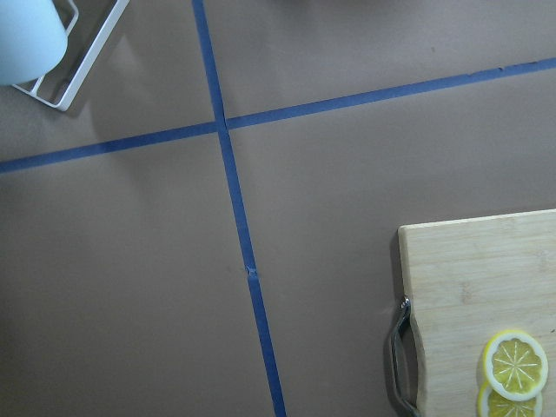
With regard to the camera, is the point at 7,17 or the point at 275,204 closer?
the point at 7,17

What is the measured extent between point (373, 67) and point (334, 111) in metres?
0.056

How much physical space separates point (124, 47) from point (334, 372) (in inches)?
13.94

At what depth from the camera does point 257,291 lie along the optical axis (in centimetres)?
36.9

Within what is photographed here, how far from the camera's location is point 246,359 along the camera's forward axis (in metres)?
0.367

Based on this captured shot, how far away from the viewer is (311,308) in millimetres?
371

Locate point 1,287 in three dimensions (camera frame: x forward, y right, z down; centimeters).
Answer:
(36.0, -24.8, 6.9)

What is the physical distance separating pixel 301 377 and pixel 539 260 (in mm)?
243

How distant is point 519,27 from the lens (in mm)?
386

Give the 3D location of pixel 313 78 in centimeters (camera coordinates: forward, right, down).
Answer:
(37.7, 3.3, -12.3)

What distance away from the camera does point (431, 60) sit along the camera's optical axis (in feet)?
1.253

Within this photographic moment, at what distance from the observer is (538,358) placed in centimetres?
36.3

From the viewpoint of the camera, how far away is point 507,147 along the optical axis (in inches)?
15.04

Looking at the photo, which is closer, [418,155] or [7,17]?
[7,17]

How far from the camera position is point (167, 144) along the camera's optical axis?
1.212ft

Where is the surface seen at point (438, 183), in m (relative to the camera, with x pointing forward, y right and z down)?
(0.378, 0.150, -0.025)

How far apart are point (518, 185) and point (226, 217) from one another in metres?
0.276

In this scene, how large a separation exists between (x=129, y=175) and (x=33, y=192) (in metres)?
0.087

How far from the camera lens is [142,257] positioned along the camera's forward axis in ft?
1.199

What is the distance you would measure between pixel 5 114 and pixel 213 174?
195 millimetres
